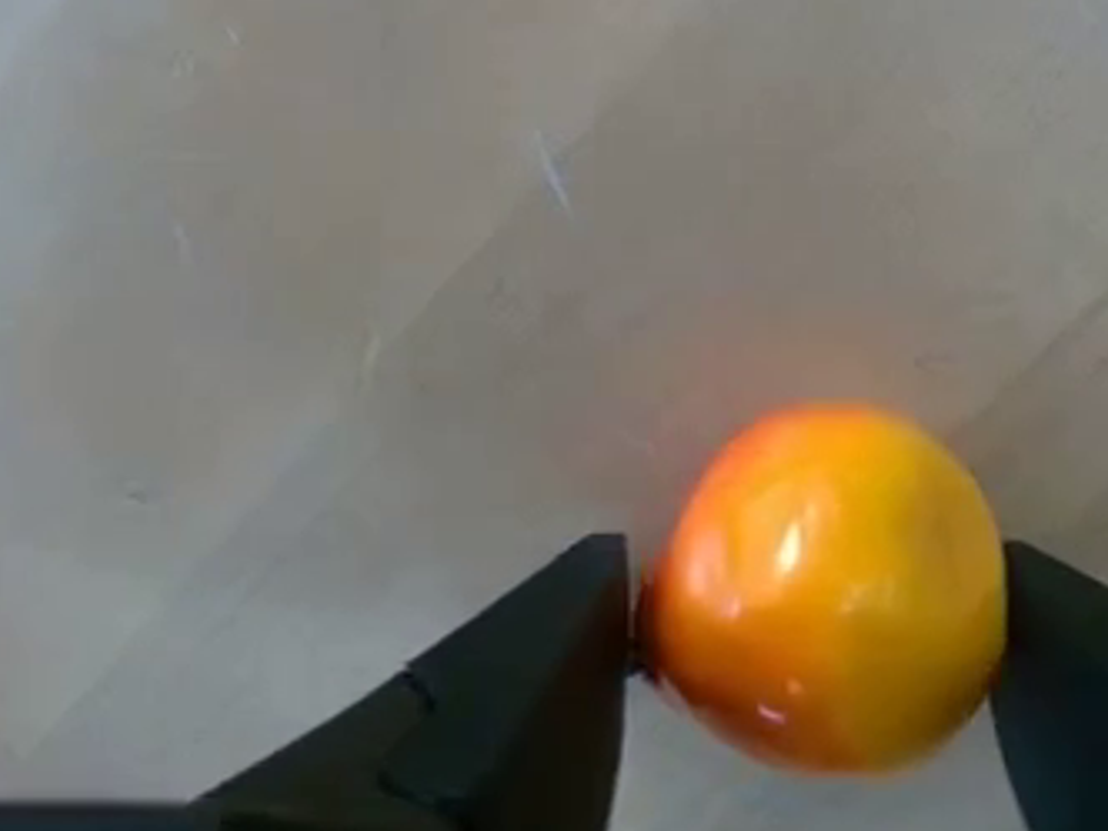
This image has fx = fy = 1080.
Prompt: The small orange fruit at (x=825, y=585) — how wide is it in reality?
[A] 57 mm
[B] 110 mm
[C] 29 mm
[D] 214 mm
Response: [C]

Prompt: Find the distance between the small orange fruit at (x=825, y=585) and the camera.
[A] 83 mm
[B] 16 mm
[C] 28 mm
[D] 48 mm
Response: [A]

